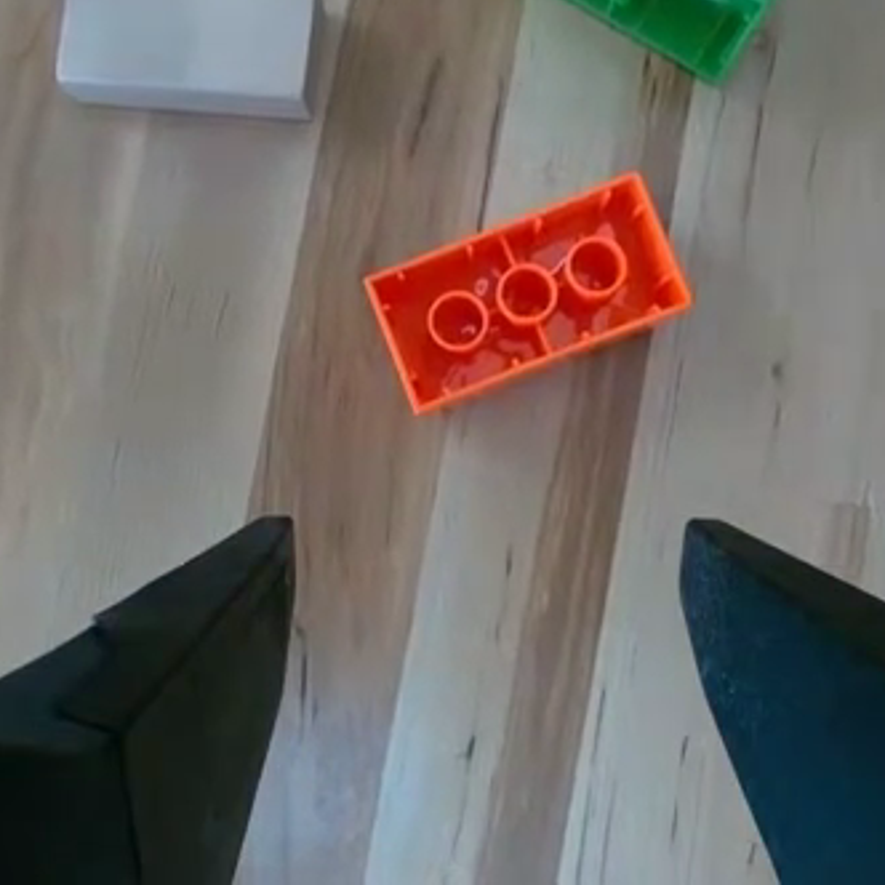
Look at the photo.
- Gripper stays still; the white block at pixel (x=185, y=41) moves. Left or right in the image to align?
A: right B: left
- A
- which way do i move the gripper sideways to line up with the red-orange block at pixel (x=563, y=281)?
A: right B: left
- A
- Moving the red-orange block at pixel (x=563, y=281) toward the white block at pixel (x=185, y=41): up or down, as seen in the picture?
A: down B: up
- B
